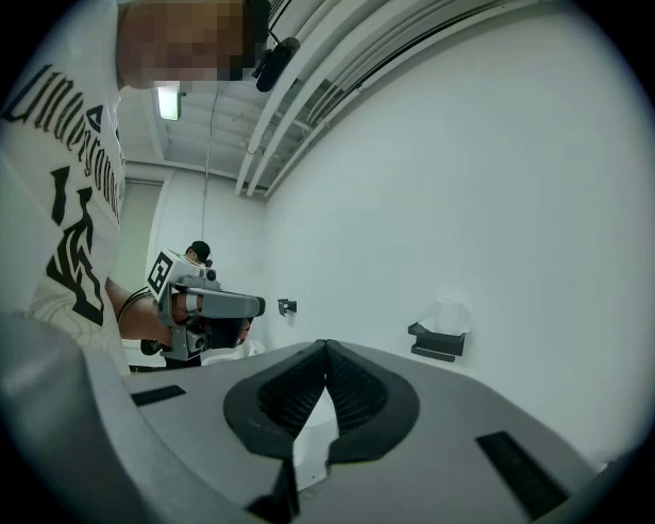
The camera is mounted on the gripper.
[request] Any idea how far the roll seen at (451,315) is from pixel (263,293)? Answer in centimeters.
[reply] I get 209.8 cm.
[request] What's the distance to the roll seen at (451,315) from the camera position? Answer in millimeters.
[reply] It's 438 mm away.
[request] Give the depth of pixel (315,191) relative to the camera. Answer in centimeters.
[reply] Depth: 121.5 cm.
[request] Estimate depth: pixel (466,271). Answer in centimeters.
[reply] Around 42.0 cm.
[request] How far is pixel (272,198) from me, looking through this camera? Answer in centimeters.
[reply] It's 217.3 cm away.
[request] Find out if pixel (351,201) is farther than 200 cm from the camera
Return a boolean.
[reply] False
